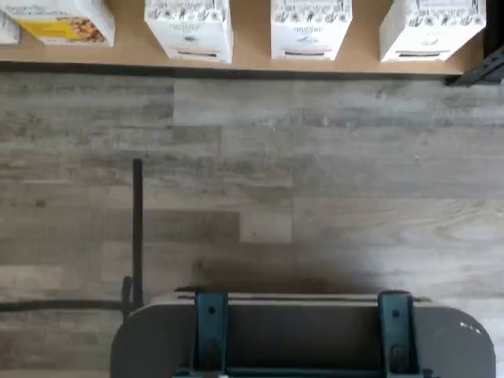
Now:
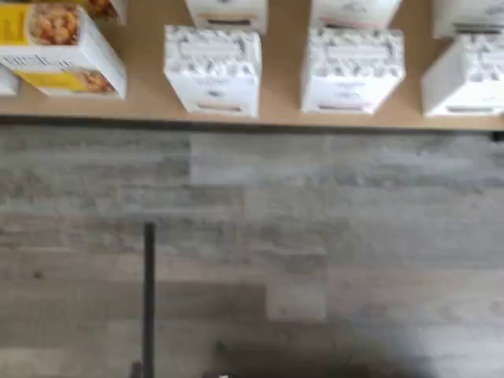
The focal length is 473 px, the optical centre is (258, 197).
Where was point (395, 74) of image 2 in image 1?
[344, 20]
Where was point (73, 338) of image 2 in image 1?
[73, 257]
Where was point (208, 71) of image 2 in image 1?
[182, 17]
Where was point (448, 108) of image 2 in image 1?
[399, 53]
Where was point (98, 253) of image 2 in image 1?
[93, 185]
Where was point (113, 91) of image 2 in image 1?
[102, 39]
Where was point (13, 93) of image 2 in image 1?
[15, 41]
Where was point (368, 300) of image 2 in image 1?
[328, 225]
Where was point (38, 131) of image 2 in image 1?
[37, 77]
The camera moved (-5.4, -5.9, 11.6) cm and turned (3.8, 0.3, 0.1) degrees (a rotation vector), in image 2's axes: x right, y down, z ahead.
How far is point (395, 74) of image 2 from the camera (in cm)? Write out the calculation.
Match in image 1: (344, 20)
Lens distortion: small
Without the rotation = (344, 20) rotated by (-3.8, -0.3, -0.1) degrees = (339, 55)
Shift in x = 339 - 395 = -56 px
Pixels from centre = 339 - 258 = 81 px
Depth = (focal length · move right - pixels from centre · move ahead) / shift = (473 · (-5.4) - 81 · 11.6) / (-56) = (-2554.2 - 939.6) / (-56) = -3493.8 / (-56) = 62.4 cm
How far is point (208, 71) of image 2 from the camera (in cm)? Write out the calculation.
Match in image 1: (182, 17)
Lens distortion: small
Without the rotation = (182, 17) rotated by (-3.8, -0.3, -0.1) degrees = (181, 52)
Shift in x = 181 - 208 = -27 px
Pixels from centre = 181 - 258 = -77 px
Depth = (focal length · move right - pixels from centre · move ahead) / shift = (473 · (-5.4) - (-77) · 11.6) / (-27) = (-2554.2 - (-893.2)) / (-27) = -1661 / (-27) = 61.5 cm
